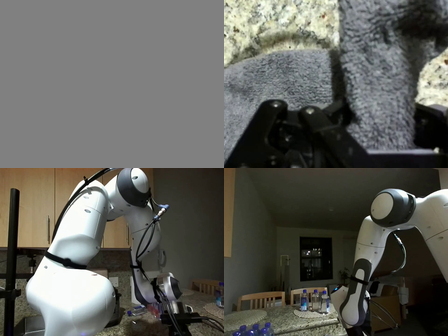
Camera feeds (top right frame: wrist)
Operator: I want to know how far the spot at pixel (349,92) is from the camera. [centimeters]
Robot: About 12.9 cm
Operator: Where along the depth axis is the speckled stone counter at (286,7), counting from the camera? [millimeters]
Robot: About 251 mm
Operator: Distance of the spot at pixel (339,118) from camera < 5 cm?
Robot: No
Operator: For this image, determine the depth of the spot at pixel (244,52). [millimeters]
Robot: About 256 mm
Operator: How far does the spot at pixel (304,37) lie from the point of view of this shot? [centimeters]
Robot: About 24.8 cm
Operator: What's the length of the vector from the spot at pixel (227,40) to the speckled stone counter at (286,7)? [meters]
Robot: About 0.073 m
